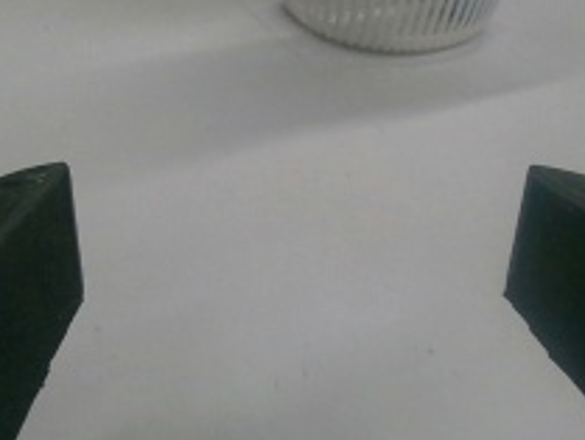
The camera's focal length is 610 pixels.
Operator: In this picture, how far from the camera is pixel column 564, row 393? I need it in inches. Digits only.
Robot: 7.5
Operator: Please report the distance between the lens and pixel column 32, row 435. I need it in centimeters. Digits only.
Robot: 15.5
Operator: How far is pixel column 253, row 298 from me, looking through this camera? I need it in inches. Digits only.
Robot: 7.9
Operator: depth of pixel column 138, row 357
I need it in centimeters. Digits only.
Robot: 17.7
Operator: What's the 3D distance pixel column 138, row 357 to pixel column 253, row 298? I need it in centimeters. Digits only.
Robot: 4.2
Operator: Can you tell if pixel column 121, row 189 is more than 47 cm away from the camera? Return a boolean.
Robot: False
